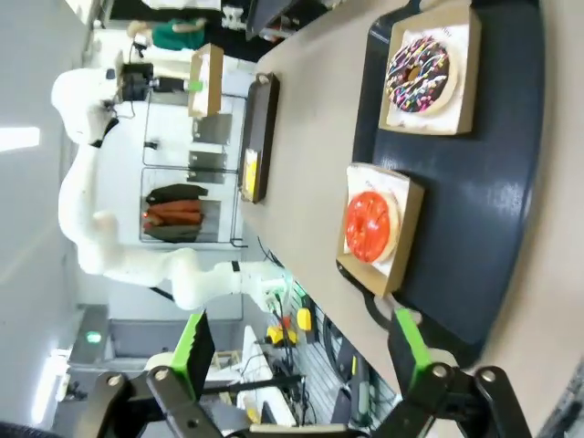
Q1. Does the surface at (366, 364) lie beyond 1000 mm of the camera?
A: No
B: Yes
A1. A

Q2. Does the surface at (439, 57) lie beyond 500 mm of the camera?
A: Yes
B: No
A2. B

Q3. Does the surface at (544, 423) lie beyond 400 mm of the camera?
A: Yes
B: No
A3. B

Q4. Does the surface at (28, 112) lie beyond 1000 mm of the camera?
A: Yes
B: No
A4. A

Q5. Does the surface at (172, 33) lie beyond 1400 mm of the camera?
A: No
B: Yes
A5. B

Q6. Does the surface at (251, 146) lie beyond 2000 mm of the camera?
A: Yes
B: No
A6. B

